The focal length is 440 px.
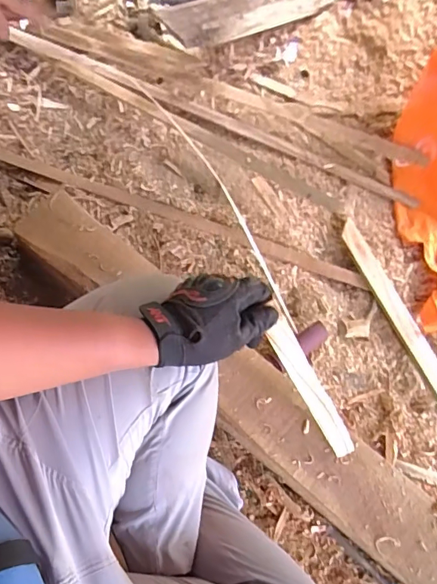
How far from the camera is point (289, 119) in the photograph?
1026 mm

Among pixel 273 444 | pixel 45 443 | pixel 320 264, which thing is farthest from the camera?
pixel 320 264

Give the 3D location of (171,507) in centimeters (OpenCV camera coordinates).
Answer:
(-5.8, 26.8, 48.9)

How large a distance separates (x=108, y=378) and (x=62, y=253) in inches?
14.51

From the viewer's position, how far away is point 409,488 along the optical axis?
2.145ft

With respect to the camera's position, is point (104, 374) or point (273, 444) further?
point (273, 444)

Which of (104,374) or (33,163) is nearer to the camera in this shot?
(104,374)

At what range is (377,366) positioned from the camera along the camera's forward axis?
83.1 centimetres

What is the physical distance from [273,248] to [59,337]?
56.7 cm

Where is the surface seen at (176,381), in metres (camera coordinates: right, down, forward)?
(-0.051, 0.113, 0.508)

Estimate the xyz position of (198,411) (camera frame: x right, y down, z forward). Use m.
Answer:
(-0.027, 0.154, 0.527)

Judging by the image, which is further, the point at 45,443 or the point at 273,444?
the point at 273,444

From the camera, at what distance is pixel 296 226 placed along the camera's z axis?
0.945 m

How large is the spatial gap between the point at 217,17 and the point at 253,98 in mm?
144

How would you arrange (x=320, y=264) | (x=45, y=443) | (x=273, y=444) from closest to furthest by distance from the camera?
1. (x=45, y=443)
2. (x=273, y=444)
3. (x=320, y=264)

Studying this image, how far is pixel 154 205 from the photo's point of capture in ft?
2.989

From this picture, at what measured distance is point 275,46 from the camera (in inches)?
43.90

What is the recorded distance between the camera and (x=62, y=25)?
3.427 feet

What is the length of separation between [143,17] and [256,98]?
28.9cm

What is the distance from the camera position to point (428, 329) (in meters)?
0.863

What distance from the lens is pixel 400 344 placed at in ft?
2.793

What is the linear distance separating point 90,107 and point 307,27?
0.475 meters

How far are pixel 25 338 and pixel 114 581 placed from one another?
253mm
